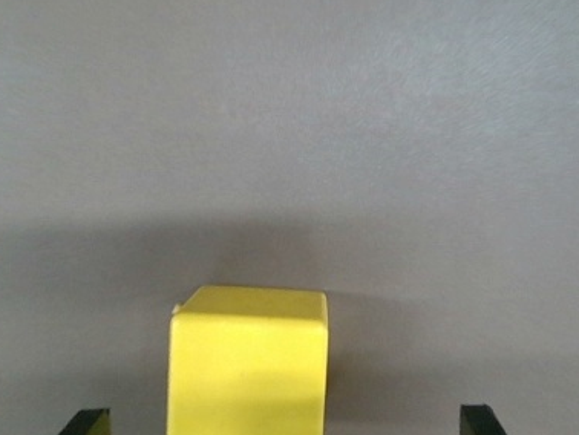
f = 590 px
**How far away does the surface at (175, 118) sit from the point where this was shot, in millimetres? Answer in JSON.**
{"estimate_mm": 229}

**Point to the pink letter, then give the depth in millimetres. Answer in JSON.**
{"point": null, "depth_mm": null}

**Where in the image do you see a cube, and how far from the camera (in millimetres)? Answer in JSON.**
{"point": [247, 376], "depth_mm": 185}

